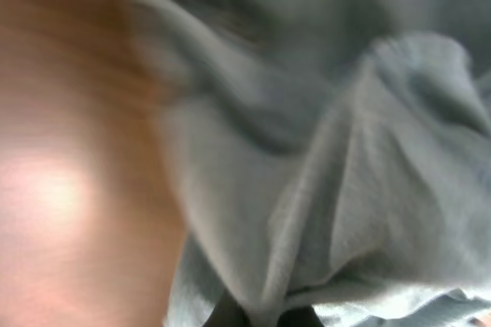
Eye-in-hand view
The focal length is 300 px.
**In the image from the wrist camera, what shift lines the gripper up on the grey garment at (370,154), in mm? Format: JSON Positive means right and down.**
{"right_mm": 51, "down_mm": -16}

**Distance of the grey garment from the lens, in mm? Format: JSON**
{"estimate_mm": 145}

